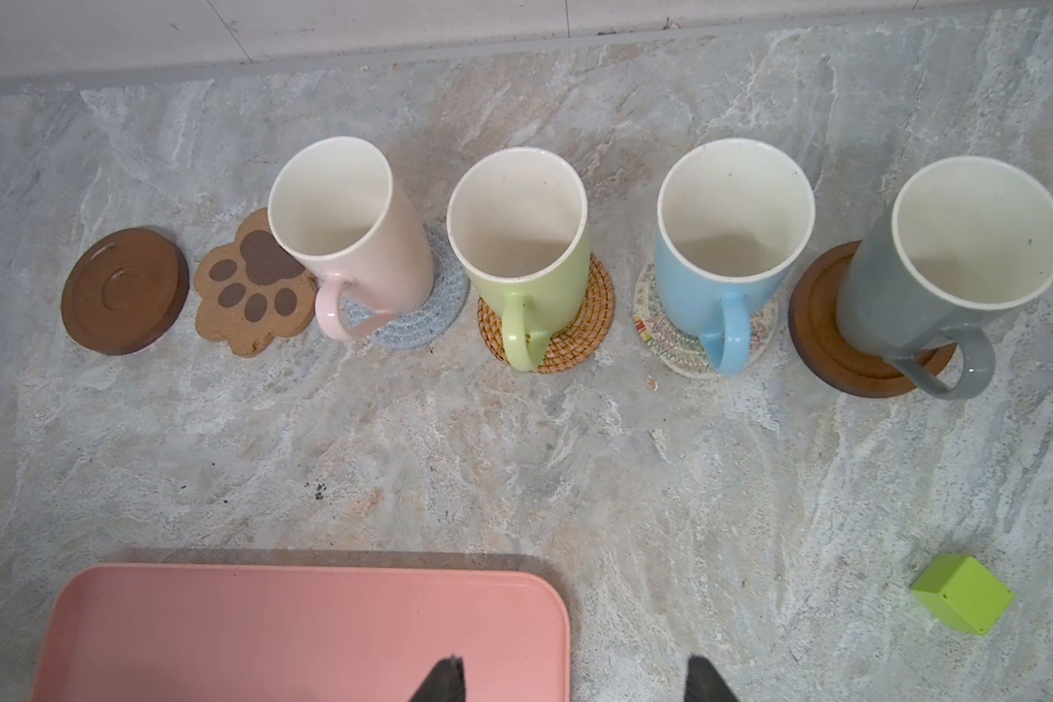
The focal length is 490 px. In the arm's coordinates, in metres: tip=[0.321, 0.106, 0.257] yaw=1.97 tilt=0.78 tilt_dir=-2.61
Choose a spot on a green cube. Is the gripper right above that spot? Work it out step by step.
Green cube: pixel (960, 591)
Spot straight below the gripper: (612, 603)
Offset right in the image ≈ 0.201 m
Offset up in the image ≈ 0.012 m
Image right, in the arm's axes = (cos(yaw), sin(yaw)) = (cos(1.97), sin(1.97)) = (-0.389, 0.921)
Image up, in the arm's axes = (-sin(yaw), cos(yaw)) = (-0.921, -0.389)
Move = offset right * image right + offset up * image up = 0.201 * (-0.389, 0.921) + 0.012 * (-0.921, -0.389) = (-0.089, 0.180) m
New position = tip + move = (0.321, 0.106) + (-0.089, 0.180) = (0.232, 0.286) m
Length of the move = sqrt((-0.089)^2 + 0.180^2) = 0.201 m
Lined up (within 0.02 m)? 0.201 >= 0.02, so no
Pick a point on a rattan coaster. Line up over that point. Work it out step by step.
Rattan coaster: pixel (580, 339)
Spot straight below the gripper: (612, 603)
Offset right in the image ≈ -0.021 m
Offset up in the image ≈ 0.175 m
Image right, in the arm's axes = (cos(yaw), sin(yaw)) = (cos(1.97), sin(1.97)) = (-0.389, 0.921)
Image up, in the arm's axes = (-sin(yaw), cos(yaw)) = (-0.921, -0.389)
Move = offset right * image right + offset up * image up = -0.021 * (-0.389, 0.921) + 0.175 * (-0.921, -0.389) = (-0.153, -0.087) m
New position = tip + move = (0.321, 0.106) + (-0.153, -0.087) = (0.168, 0.019) m
Length of the move = sqrt((-0.153)^2 + (-0.087)^2) = 0.176 m
Lined up before the move (within 0.02 m)? 0.176 >= 0.02, so no
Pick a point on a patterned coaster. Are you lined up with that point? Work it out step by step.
Patterned coaster: pixel (681, 351)
Spot straight below the gripper: (612, 603)
Offset right in the image ≈ 0.054 m
Offset up in the image ≈ 0.163 m
Image right, in the arm's axes = (cos(yaw), sin(yaw)) = (cos(1.97), sin(1.97)) = (-0.389, 0.921)
Image up, in the arm's axes = (-sin(yaw), cos(yaw)) = (-0.921, -0.389)
Move = offset right * image right + offset up * image up = 0.054 * (-0.389, 0.921) + 0.163 * (-0.921, -0.389) = (-0.171, -0.014) m
New position = tip + move = (0.321, 0.106) + (-0.171, -0.014) = (0.150, 0.092) m
Length of the move = sqrt((-0.171)^2 + (-0.014)^2) = 0.172 m
Lined up (within 0.02 m)? 0.172 >= 0.02, so no
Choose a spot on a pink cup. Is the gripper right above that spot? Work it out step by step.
Pink cup: pixel (344, 219)
Spot straight below the gripper: (612, 603)
Offset right in the image ≈ -0.185 m
Offset up in the image ≈ 0.241 m
Image right, in the arm's axes = (cos(yaw), sin(yaw)) = (cos(1.97), sin(1.97)) = (-0.389, 0.921)
Image up, in the arm's axes = (-sin(yaw), cos(yaw)) = (-0.921, -0.389)
Move = offset right * image right + offset up * image up = -0.185 * (-0.389, 0.921) + 0.241 * (-0.921, -0.389) = (-0.150, -0.264) m
New position = tip + move = (0.321, 0.106) + (-0.150, -0.264) = (0.171, -0.158) m
Length of the move = sqrt((-0.150)^2 + (-0.264)^2) = 0.304 m
Lined up (within 0.02 m)? 0.304 >= 0.02, so no
